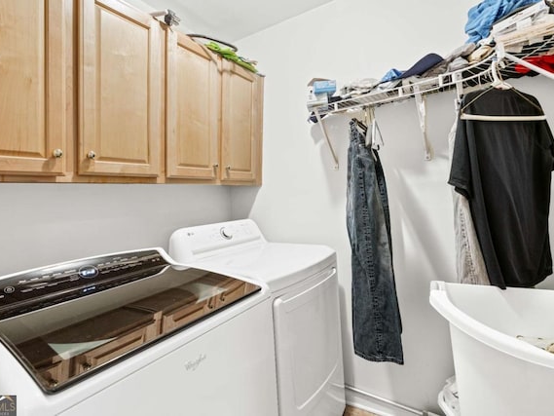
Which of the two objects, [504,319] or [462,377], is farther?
[504,319]

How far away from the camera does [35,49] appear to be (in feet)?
3.36

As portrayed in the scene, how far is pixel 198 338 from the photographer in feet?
2.91

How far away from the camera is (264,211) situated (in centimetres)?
233

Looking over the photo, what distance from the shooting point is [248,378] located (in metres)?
1.07

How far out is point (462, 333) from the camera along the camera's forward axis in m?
0.96

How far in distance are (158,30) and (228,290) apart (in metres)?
1.33

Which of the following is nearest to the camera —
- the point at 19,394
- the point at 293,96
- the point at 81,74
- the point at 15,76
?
the point at 19,394

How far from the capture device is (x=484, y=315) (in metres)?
1.23

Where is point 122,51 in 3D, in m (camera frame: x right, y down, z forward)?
(-0.70, -0.71, 1.31)

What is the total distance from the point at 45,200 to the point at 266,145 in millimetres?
1450

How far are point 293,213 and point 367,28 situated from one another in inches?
50.7

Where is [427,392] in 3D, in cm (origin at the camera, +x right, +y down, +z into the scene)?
(88, 108, 176)

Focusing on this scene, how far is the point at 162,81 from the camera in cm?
151

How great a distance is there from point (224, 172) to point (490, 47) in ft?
4.82

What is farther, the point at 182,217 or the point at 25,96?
the point at 182,217

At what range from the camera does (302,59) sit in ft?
6.96

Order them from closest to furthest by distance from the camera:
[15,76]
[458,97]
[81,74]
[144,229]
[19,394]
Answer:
[19,394] → [15,76] → [81,74] → [458,97] → [144,229]

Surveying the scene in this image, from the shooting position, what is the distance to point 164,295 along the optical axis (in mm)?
1110

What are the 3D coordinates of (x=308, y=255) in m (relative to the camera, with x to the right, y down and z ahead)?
(0.17, 0.27, 1.69)

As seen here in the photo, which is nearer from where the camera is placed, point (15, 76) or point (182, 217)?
point (15, 76)

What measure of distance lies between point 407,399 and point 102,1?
2.62 m

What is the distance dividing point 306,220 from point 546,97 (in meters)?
1.41
